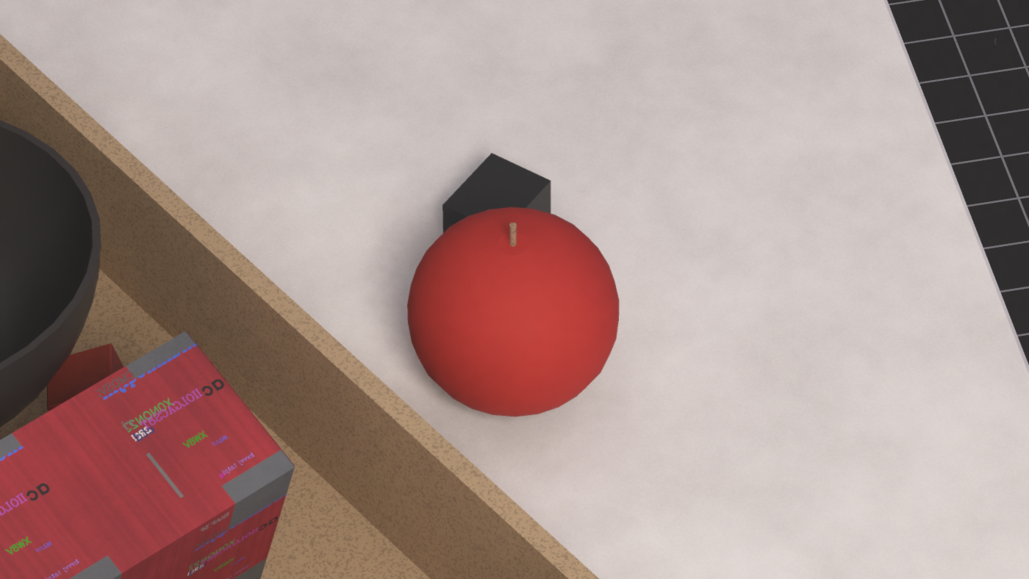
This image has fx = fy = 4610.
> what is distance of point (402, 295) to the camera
1.80 m
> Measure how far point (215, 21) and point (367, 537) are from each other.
0.29 m
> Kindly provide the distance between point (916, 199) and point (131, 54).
0.33 m
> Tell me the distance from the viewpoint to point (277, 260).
1.81 m
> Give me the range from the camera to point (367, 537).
1.71 m
